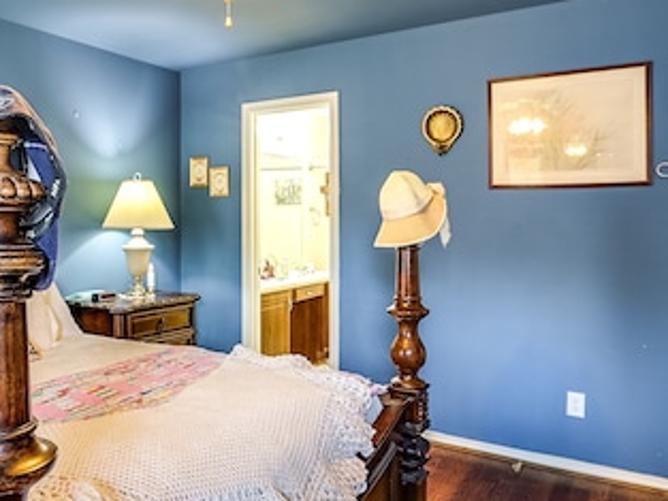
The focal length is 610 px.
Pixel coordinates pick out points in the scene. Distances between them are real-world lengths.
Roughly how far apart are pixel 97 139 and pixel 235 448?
2.95 meters

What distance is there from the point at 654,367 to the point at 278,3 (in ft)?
8.62

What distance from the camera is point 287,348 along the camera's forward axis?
4.81 m

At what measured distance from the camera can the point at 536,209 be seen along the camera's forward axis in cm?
352

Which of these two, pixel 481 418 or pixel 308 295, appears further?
pixel 308 295

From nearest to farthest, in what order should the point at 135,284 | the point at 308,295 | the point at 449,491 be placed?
the point at 449,491
the point at 135,284
the point at 308,295

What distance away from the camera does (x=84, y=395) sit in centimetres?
179

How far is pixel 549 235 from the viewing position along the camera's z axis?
11.5ft

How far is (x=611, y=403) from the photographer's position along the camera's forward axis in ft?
11.1

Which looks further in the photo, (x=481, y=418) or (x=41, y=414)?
(x=481, y=418)

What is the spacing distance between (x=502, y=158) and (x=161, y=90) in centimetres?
242

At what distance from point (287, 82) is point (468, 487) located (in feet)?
8.79

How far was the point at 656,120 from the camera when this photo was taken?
3252 millimetres

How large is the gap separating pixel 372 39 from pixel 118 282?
2.31 meters

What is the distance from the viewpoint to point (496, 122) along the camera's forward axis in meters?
3.57

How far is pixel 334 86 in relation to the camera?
3.97 m

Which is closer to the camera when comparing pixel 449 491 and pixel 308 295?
pixel 449 491

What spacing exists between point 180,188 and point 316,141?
1.99 meters

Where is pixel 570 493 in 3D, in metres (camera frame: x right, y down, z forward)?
(1.12, 1.18, 3.22)

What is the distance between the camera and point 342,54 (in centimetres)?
392

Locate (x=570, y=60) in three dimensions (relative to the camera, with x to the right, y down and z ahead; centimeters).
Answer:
(121, -100, 341)

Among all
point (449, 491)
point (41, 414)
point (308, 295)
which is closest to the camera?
point (41, 414)

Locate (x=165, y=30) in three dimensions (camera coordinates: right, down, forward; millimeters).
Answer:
(-1011, -1310, 3481)
